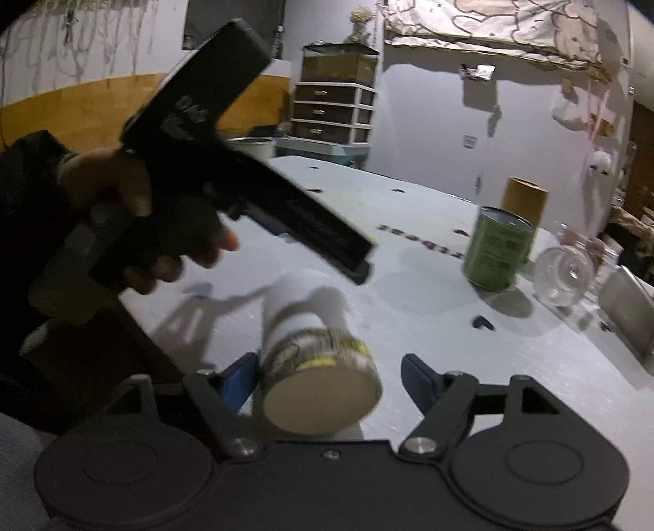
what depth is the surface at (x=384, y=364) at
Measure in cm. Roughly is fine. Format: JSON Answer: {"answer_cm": 22}
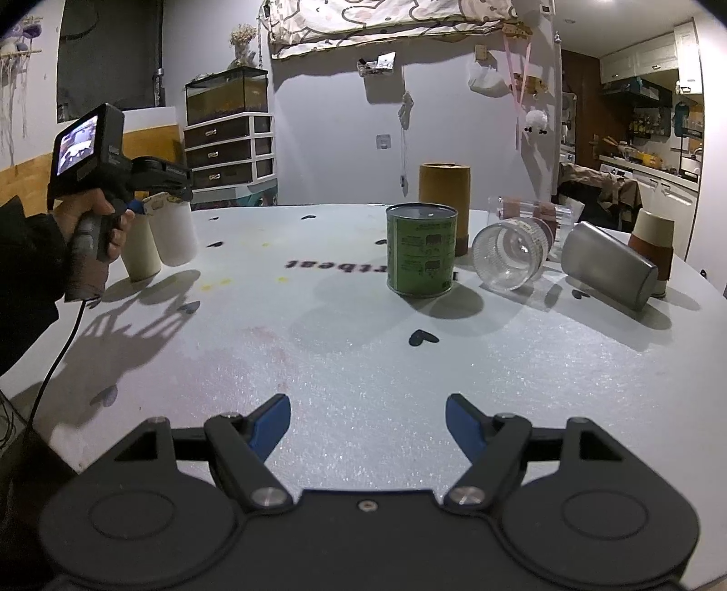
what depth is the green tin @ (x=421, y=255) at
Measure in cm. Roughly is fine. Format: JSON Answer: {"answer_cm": 32}
